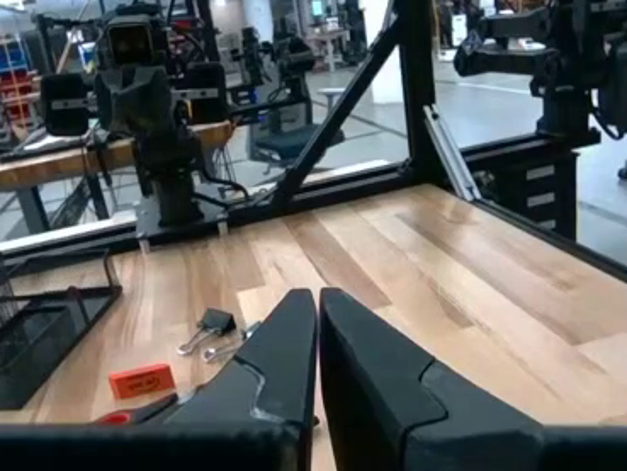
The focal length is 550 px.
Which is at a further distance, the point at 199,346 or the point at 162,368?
the point at 199,346

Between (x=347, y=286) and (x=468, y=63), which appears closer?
(x=347, y=286)

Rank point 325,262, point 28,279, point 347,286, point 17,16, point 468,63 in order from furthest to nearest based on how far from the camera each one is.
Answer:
1. point 17,16
2. point 468,63
3. point 28,279
4. point 325,262
5. point 347,286

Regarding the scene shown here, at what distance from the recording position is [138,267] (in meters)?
0.668

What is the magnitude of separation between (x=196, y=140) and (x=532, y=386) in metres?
0.494

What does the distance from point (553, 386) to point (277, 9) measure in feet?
14.775

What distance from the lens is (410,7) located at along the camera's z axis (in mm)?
721

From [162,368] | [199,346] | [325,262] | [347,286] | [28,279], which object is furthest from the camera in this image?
[28,279]

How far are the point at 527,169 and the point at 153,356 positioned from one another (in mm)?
627

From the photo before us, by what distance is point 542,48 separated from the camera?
858mm

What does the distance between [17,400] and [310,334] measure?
43.2 centimetres

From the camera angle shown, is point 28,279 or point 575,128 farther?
point 575,128

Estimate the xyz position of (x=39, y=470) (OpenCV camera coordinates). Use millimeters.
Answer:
(-17, 15, 34)

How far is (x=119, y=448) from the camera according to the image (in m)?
0.034

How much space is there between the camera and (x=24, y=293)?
0.640 metres

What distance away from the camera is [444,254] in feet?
1.922

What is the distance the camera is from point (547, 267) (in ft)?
1.726

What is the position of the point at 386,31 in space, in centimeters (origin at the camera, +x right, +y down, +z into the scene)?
(9.6, -27.0, 73.0)

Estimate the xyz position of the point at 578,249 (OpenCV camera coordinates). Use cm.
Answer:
(25.5, 1.3, 54.9)

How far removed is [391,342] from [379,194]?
2.380ft

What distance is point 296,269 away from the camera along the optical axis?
1.969ft

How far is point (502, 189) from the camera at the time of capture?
843mm

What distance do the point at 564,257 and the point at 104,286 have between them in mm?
480
